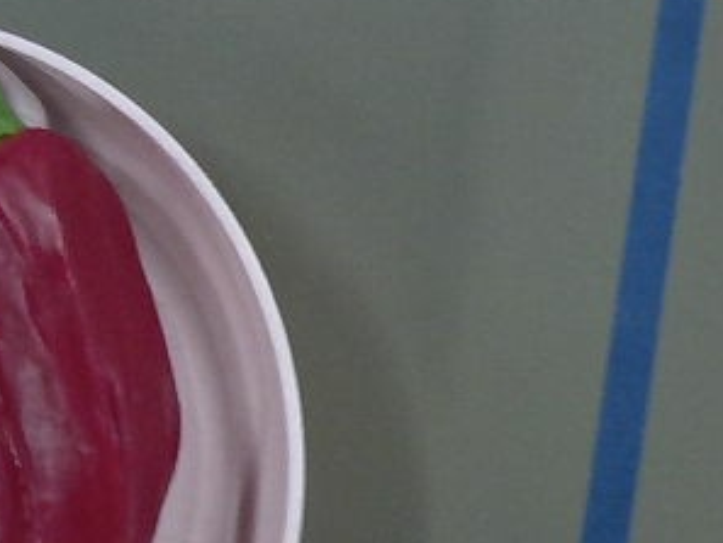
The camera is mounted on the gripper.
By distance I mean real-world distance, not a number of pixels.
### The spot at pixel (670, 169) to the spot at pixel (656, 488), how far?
~7.1 cm

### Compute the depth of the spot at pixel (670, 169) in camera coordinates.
~25.2 cm

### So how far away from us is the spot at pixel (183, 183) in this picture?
~22.9 cm

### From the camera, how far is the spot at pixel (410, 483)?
~24.9 cm

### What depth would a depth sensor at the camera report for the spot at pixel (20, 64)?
~23.5 cm

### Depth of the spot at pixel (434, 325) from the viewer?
~25.2 cm

